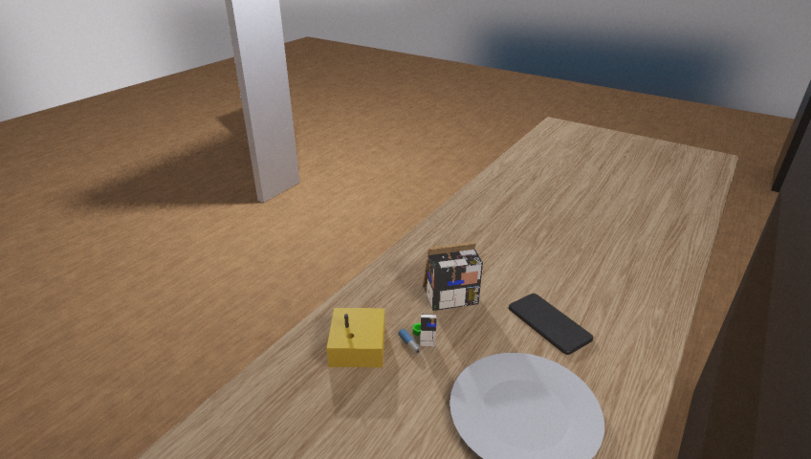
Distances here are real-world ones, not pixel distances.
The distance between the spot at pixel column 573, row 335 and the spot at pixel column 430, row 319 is 24.4 cm.
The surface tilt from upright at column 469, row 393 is 78°.
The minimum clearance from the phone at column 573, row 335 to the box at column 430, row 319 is 15.7 cm.
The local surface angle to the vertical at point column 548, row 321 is 90°.
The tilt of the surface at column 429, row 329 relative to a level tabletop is 90°.
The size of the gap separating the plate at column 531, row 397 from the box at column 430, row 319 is 7.3 cm.
